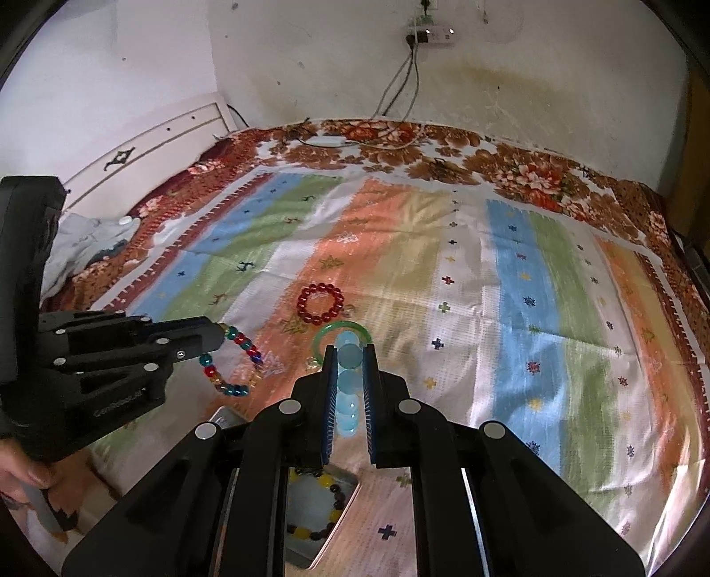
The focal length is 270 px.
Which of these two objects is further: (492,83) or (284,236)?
(492,83)

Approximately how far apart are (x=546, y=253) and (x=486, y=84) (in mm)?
676

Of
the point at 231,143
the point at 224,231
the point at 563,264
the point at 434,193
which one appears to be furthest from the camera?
the point at 231,143

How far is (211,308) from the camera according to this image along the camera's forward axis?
383 millimetres

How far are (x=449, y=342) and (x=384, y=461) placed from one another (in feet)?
0.949

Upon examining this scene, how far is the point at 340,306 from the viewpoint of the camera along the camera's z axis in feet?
1.239

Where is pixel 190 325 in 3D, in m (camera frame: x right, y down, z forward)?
(-0.102, 0.021, 0.146)

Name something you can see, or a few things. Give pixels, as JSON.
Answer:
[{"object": "multicolored bracelet", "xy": [231, 360]}]

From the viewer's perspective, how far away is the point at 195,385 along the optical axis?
0.935 feet

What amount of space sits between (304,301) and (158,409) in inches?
10.16

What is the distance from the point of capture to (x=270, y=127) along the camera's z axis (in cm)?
100.3

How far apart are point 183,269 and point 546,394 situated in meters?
0.628

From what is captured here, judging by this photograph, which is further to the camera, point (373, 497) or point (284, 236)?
point (284, 236)

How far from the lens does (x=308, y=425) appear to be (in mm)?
71

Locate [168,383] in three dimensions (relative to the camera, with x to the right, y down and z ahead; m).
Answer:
(-0.244, 0.121, 0.282)

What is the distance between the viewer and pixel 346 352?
0.115 metres

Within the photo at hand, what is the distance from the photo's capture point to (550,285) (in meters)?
0.387

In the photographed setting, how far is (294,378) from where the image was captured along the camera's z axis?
0.301m
